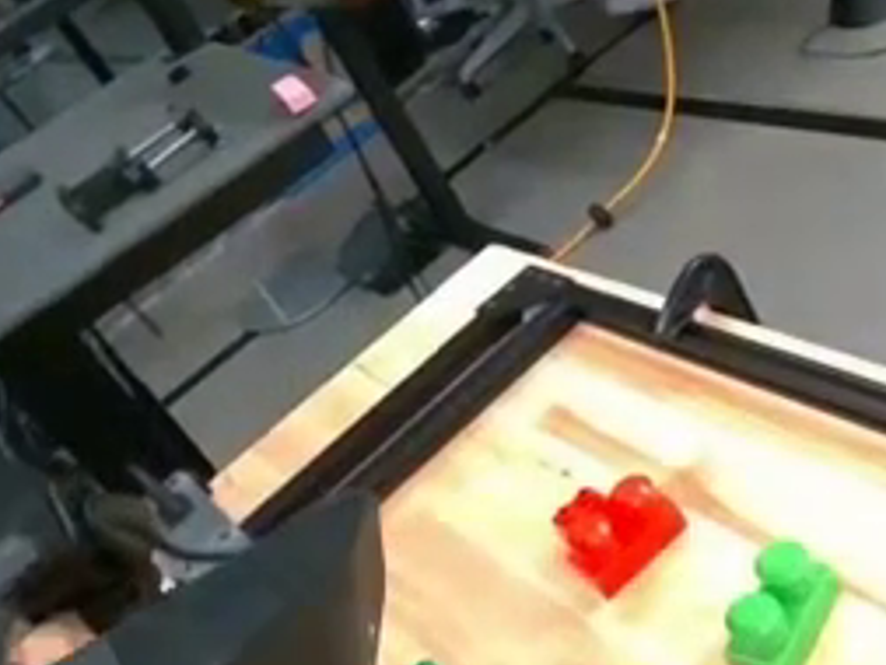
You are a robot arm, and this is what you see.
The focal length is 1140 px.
Does the red block near <625, 526> have a width below 0.13 metres?

yes

In the wrist camera image, does the red block near <625, 526> need to be moved right or left to be at the green block near <779, 617>?

right

